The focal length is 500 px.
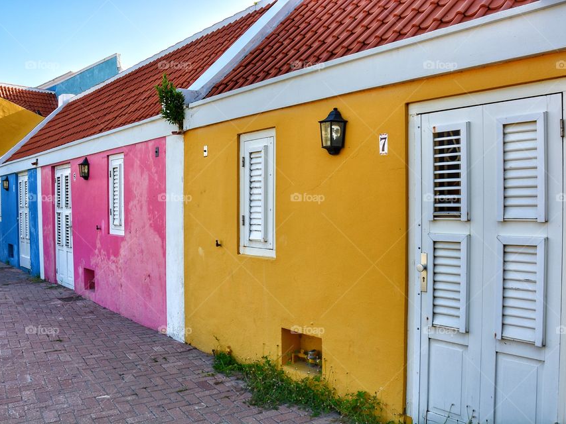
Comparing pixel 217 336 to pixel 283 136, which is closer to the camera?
pixel 283 136

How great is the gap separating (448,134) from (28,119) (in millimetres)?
17680

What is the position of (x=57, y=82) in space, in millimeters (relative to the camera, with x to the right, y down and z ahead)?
(-9457, -5441, 21026)

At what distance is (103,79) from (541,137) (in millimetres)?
15465

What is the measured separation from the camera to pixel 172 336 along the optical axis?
715 centimetres

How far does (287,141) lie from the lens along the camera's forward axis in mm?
5117

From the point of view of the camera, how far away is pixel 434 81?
12.6ft

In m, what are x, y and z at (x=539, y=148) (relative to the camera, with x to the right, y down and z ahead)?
(1.72, -0.42, 3.28)

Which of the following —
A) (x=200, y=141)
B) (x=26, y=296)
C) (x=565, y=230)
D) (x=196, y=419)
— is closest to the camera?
(x=565, y=230)

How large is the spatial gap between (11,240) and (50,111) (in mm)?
6883

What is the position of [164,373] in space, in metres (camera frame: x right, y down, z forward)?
(-1.35, 1.85, 5.70)

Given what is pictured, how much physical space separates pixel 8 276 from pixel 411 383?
12175 millimetres

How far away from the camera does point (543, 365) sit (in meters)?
3.28

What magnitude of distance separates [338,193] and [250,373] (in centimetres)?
230

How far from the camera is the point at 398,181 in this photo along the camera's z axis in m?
4.06

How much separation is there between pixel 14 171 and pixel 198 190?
10.4 meters

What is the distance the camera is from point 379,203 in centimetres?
421

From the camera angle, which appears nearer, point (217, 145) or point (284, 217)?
point (284, 217)

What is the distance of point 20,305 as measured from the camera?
9.39 metres

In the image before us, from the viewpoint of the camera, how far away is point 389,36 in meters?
4.45

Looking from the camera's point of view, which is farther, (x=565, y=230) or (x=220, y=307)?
(x=220, y=307)

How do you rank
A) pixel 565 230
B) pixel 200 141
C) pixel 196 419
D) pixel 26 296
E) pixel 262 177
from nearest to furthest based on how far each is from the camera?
pixel 565 230
pixel 196 419
pixel 262 177
pixel 200 141
pixel 26 296

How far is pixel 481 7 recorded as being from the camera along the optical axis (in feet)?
12.5
